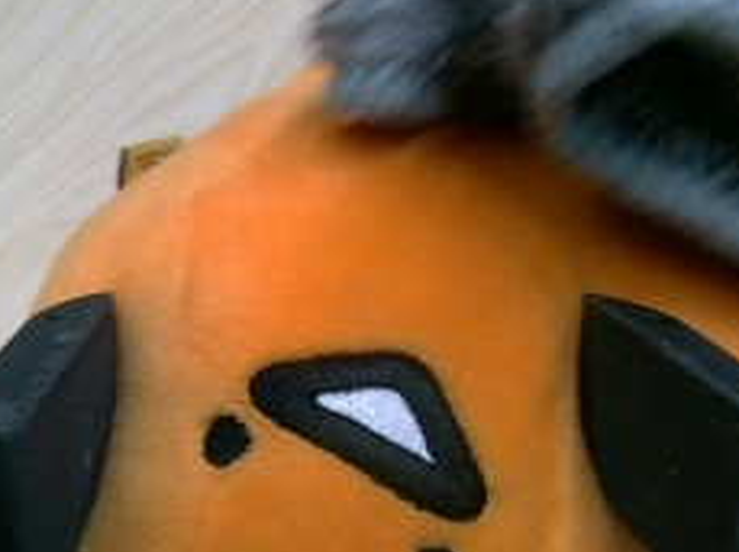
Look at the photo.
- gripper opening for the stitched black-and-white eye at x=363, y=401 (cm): 1.5
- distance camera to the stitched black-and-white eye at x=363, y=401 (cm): 8.8
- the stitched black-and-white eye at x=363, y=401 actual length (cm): 2.6
